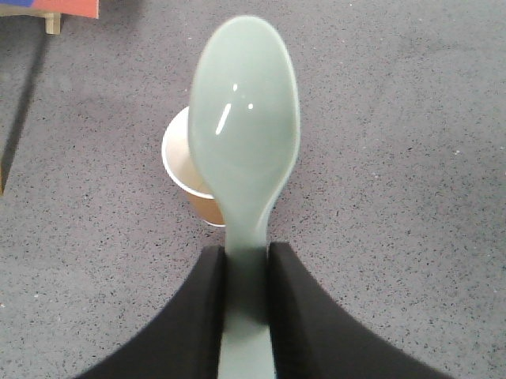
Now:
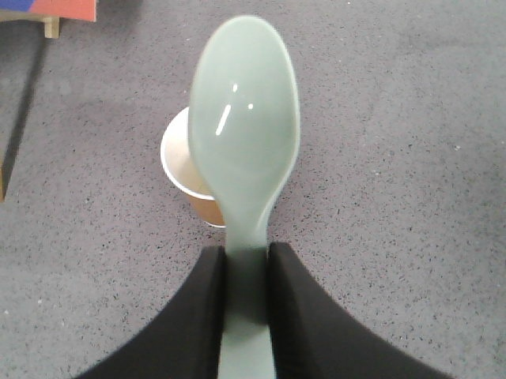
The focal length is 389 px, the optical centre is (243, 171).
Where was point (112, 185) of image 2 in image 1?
[111, 182]
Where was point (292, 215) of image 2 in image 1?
[291, 216]
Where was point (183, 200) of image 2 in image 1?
[183, 199]
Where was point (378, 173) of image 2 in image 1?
[377, 176]
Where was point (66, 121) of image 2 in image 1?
[67, 117]
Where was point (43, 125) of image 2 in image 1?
[43, 121]
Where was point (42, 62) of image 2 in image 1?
[43, 57]
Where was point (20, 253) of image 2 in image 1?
[17, 247]
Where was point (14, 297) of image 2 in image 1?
[11, 292]
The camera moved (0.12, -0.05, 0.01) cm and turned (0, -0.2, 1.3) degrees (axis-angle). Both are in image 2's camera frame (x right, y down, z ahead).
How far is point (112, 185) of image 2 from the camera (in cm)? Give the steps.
Same point in image 1: (111, 182)
Lens distortion: small
Without the rotation = (111, 182) rotated by (0, 0.2, -1.3) degrees = (113, 185)
Disparity in x = 113 - 112 = 1 px, too small to triangulate
Estimated depth ~ 44.0 cm
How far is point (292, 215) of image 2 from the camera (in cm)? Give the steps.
Same point in image 1: (291, 216)
Lens distortion: small
Without the rotation = (291, 216) rotated by (0, 0.2, -1.3) degrees = (293, 215)
Disparity in x = 293 - 292 = 1 px, too small to triangulate
Estimated depth ~ 42.0 cm
